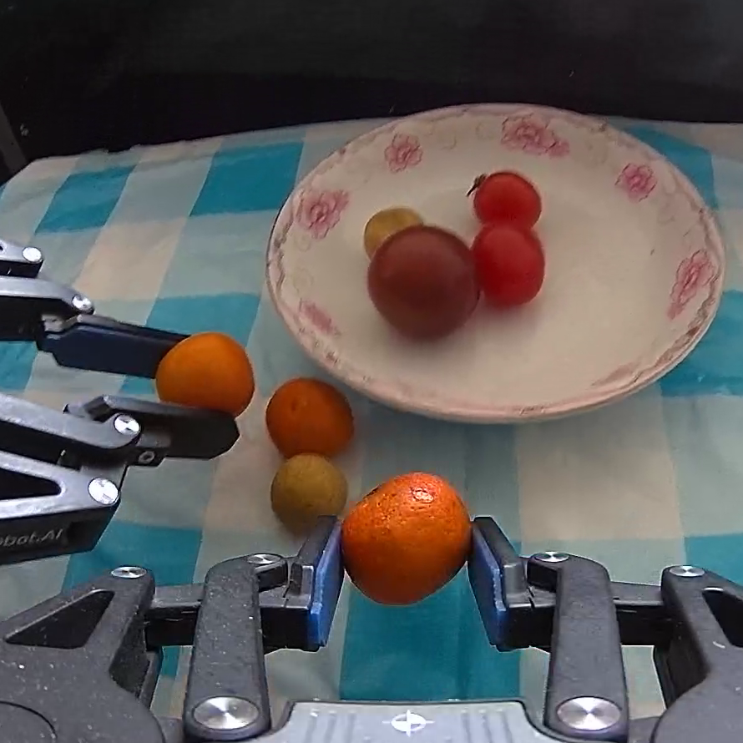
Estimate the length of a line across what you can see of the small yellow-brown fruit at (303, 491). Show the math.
Real size ≈ 2.6 cm
Edge pixels: (273, 509), (340, 470)
Size in pixels = sqrt((340 - 273)^2 + (509 - 470)^2) = 78 px
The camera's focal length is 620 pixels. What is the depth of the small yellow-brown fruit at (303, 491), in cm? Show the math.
Distance from the camera = focal length * real size / size in pixels = 620 * 2.6 / 78 = 20.7 cm
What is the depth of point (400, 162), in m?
0.290
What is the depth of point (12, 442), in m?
0.123
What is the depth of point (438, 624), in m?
0.184
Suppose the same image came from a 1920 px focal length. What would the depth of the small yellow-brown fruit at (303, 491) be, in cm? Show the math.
Distance from the camera = focal length * real size / size in pixels = 1920 * 2.6 / 78 = 64.0 cm
